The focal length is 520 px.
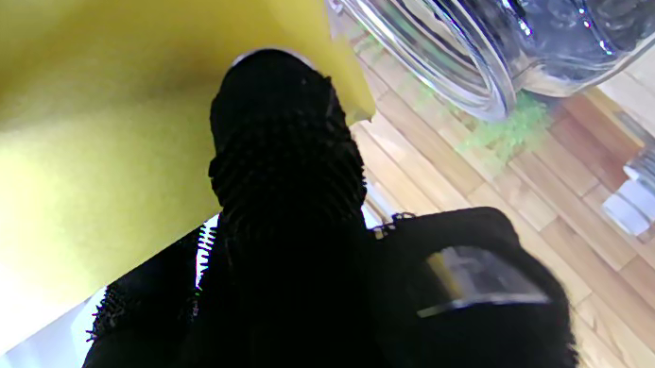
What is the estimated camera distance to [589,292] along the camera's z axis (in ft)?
1.858

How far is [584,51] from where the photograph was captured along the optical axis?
0.142 m

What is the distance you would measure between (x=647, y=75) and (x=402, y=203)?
26.6 centimetres

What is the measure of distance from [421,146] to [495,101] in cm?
45.2

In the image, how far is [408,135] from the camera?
611 millimetres

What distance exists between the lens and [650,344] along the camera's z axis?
0.554 meters

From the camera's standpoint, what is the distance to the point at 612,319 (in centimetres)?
56.1

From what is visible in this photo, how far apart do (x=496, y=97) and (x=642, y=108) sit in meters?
0.350

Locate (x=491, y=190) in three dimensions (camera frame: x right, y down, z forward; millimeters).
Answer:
(170, 5, 590)

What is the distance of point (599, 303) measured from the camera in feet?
1.850

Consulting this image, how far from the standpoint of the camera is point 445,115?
0.609m

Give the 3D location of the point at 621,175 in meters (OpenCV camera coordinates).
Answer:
(0.291, -0.011, 0.577)

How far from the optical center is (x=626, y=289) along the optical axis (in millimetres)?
563

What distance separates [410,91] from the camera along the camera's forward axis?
2.032 ft

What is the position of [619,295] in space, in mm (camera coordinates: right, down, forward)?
(278, 107, 563)
